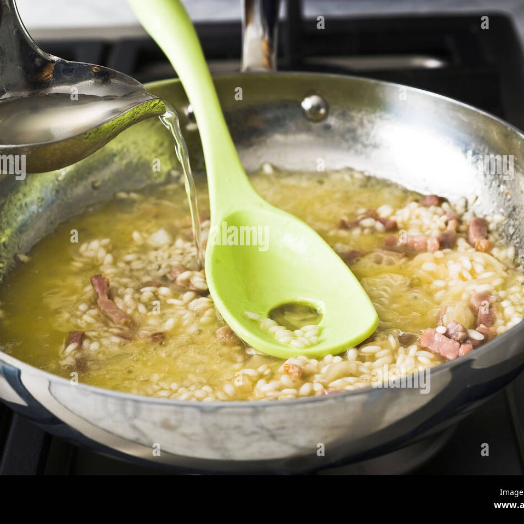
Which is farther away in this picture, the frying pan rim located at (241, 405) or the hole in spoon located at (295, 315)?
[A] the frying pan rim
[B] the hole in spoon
[B] the hole in spoon

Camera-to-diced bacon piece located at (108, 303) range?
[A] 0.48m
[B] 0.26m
[A] 0.48m

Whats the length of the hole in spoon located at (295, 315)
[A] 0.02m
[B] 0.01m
[A] 0.02m

